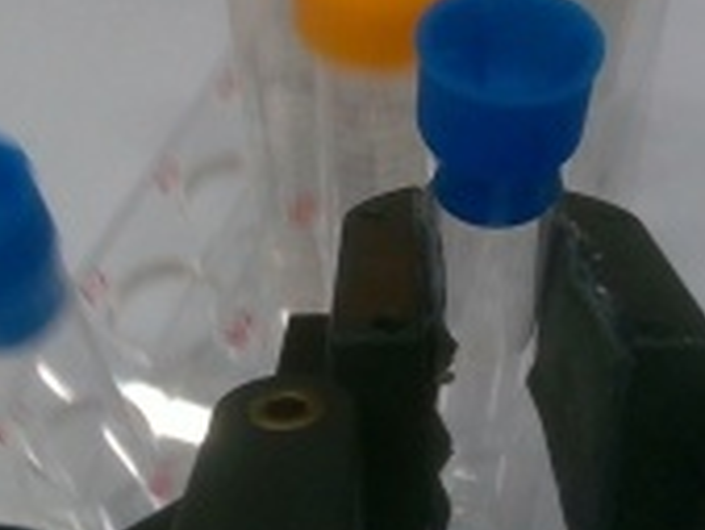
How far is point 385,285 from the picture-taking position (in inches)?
3.29

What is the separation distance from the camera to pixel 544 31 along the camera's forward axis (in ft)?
0.225

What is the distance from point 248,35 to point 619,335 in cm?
9.3

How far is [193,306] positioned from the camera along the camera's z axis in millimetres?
223

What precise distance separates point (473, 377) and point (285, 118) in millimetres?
76

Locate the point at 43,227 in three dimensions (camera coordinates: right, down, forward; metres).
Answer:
(-0.031, -0.004, 0.093)

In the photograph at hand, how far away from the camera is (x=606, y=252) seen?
89mm

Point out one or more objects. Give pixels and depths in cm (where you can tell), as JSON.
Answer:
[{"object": "clear rack", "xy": [139, 348]}, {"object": "blue-capped tube", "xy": [511, 169], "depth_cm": 7.2}]

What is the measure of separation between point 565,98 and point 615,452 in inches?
1.22

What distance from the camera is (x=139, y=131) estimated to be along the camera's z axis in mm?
261

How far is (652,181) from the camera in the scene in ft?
0.813

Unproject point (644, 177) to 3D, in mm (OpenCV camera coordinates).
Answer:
(82, -25, 249)

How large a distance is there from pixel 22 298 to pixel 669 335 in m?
0.063

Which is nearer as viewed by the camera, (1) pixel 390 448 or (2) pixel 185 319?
(1) pixel 390 448

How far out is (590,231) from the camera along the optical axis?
93 mm

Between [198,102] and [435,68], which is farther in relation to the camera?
[198,102]

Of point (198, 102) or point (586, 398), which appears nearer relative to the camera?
point (586, 398)

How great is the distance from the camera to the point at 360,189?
0.374ft
